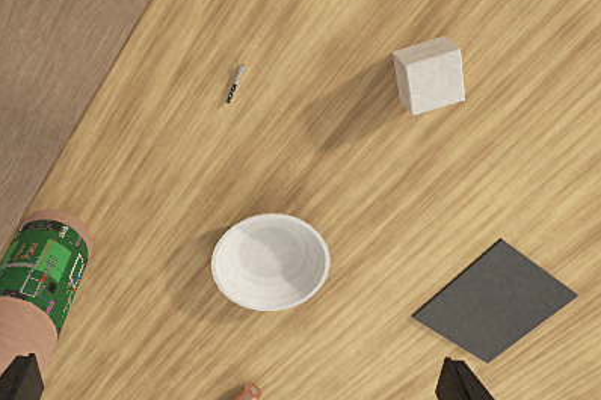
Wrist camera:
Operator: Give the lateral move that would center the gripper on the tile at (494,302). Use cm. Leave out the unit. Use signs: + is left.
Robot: -21.0
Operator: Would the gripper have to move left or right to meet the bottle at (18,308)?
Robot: left
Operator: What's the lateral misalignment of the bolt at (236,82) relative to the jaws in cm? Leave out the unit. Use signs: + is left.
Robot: +0.4
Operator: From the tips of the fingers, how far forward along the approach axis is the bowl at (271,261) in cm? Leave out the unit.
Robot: 25.6
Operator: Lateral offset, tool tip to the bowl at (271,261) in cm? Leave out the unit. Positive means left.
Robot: -2.3
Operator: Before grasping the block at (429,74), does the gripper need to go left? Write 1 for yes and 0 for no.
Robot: 0
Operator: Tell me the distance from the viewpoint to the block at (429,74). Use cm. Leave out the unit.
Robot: 32.3
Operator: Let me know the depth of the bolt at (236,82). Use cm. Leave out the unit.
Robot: 35.2
